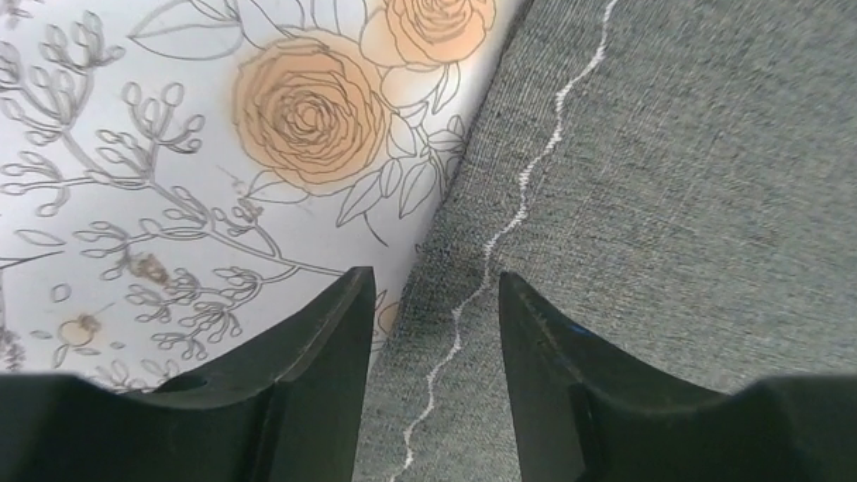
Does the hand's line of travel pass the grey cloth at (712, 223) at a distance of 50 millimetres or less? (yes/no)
No.

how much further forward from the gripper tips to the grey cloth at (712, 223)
2.1 centimetres.

